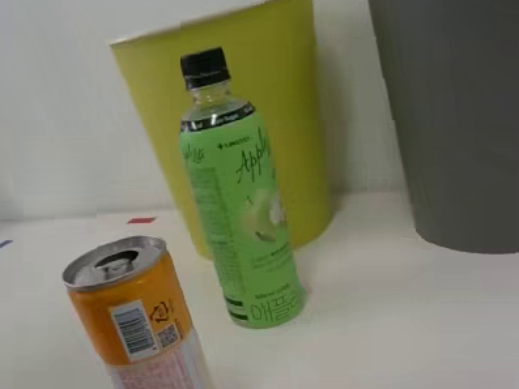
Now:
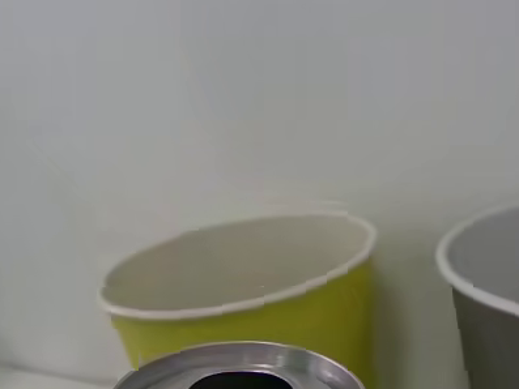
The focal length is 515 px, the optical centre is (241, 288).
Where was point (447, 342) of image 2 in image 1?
[375, 98]
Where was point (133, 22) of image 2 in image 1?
out of view
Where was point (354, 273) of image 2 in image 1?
[294, 0]
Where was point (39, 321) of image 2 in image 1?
[36, 166]
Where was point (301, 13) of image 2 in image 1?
out of view
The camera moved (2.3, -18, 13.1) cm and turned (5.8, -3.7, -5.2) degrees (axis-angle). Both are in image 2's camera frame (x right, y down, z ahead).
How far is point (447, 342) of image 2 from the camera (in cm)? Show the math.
Same point in image 1: (375, 98)
Lens distortion: small
Corrected for the turn = (375, 98) rotated by (-5.8, 3.7, 5.2) degrees = (421, 166)
Shift in y = 166 − 342 = -176 px
Pixels from centre = 166 − 288 = -122 px
Depth = (focal length × move down − pixels from centre × move ahead) ÷ shift = (515 × (-18) − (-122) × 13.1) ÷ (-176) = (-9270 − (-1598.2)) ÷ (-176) = -7671.8 ÷ (-176) = 43.6 cm
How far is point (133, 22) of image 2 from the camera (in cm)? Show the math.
Same point in image 1: out of view, so can't triangulate
Estimated depth ≈ 44.0 cm
